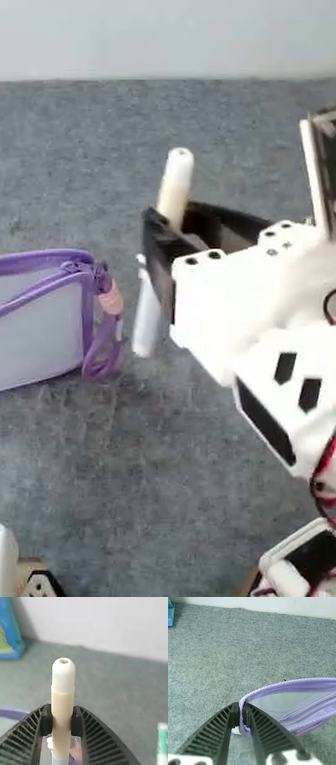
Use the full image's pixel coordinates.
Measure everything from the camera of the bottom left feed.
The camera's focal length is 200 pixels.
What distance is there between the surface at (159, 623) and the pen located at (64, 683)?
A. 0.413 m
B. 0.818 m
A
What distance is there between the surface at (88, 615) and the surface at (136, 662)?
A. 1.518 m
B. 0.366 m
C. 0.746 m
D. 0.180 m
D
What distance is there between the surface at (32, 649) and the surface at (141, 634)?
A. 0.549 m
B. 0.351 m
B
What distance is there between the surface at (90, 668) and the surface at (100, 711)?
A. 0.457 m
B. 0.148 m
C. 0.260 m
B
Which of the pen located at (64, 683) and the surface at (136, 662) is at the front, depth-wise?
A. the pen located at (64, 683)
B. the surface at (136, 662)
A
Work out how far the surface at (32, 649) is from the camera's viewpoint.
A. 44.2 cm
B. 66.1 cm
B
